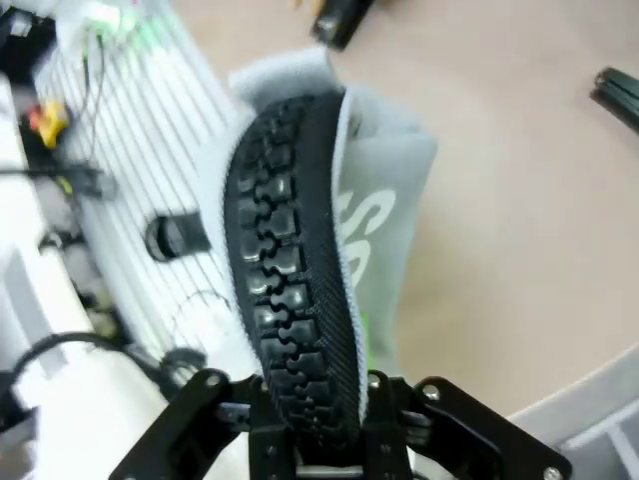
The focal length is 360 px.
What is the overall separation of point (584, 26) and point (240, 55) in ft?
1.292

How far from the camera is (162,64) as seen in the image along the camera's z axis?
1.882 ft

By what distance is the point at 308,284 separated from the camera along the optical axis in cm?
7.7

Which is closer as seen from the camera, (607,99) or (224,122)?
(607,99)

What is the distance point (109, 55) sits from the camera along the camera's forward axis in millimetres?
604

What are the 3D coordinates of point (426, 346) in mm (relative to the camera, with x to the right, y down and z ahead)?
(116, 107, 373)

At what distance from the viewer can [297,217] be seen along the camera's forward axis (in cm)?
7.5

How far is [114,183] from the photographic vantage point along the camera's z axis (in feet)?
2.112

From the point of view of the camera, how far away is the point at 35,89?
0.704 metres

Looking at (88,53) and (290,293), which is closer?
(290,293)

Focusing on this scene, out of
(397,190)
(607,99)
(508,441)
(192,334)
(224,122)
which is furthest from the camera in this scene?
(192,334)

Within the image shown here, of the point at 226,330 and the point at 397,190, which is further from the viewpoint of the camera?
the point at 226,330

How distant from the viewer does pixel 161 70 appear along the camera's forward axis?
0.576 m

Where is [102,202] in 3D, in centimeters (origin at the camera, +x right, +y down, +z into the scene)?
(-45.2, -9.2, 66.2)

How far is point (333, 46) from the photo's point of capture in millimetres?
342

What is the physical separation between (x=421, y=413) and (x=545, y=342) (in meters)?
0.322

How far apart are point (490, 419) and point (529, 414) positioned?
0.370 m

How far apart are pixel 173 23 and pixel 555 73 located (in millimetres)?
627

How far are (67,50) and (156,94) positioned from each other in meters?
0.347

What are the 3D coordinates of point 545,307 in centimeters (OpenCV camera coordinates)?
(23.6, 6.3, 32.7)

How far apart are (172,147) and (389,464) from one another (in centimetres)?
62.8

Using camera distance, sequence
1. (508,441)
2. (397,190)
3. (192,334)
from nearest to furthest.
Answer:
1. (508,441)
2. (397,190)
3. (192,334)

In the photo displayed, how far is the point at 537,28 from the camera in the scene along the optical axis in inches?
11.01
